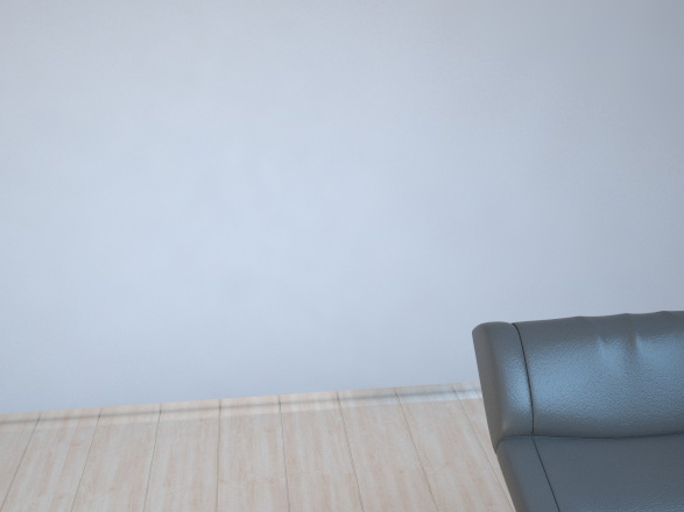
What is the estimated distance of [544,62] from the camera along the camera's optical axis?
403 centimetres

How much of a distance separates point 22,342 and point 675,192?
272 centimetres

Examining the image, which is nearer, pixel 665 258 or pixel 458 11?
pixel 458 11

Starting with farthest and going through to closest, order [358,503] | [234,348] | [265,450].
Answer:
[234,348] → [265,450] → [358,503]

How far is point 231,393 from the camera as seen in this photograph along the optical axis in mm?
4304

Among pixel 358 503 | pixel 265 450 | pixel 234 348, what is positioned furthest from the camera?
pixel 234 348

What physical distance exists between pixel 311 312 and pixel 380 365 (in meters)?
0.38

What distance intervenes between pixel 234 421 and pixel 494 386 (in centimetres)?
198

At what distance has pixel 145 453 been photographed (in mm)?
3943

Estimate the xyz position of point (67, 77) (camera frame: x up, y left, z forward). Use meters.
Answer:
(0.66, 1.02, 3.88)

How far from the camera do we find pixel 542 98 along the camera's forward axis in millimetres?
4071

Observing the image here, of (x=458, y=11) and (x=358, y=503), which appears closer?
(x=358, y=503)

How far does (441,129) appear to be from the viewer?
4069 mm

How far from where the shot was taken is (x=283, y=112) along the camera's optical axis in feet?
13.1

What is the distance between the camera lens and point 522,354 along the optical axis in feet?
7.94

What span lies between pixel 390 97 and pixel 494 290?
92cm

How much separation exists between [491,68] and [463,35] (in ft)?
0.55

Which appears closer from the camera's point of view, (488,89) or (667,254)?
(488,89)

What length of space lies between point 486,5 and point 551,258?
1.06 meters

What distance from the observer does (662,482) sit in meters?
2.33

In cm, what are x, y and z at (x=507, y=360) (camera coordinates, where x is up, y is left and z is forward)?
(-24, -39, 240)

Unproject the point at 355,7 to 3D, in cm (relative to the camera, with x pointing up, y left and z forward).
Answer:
(93, -5, 391)

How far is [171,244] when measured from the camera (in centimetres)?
410
